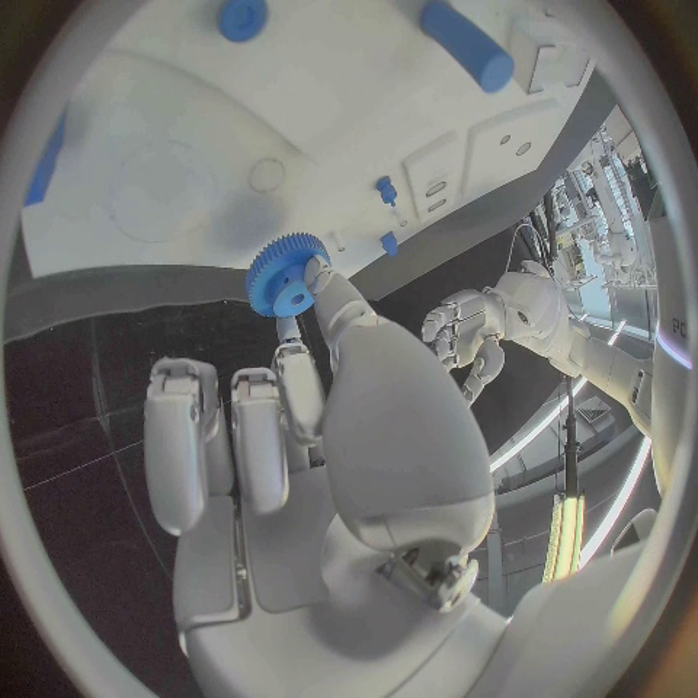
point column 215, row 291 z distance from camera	193mm
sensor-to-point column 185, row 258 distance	118mm
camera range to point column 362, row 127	88mm
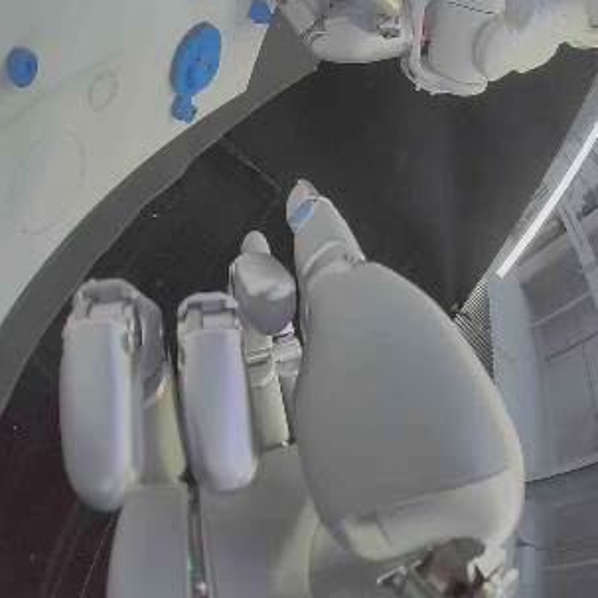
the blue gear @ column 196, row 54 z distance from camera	189mm
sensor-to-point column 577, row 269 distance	1791mm
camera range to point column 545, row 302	2100mm
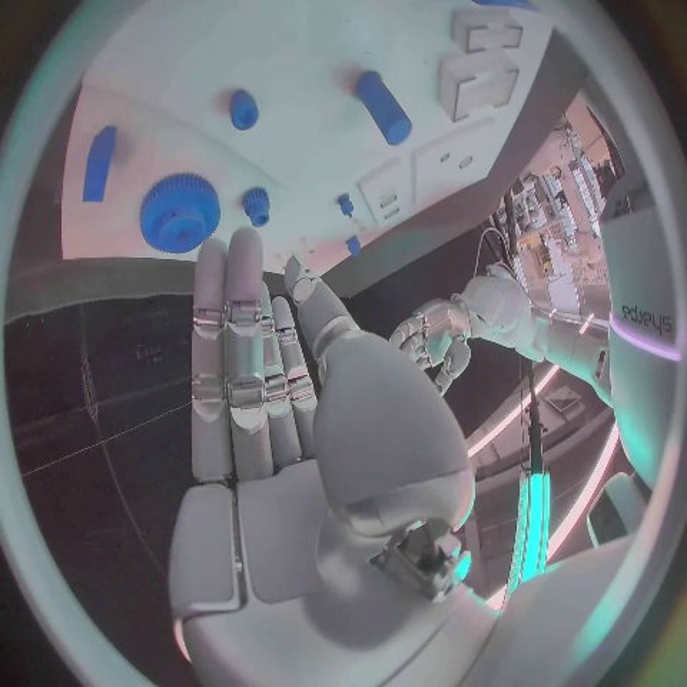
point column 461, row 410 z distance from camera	1137mm
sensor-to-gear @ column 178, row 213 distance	88mm
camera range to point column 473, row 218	458mm
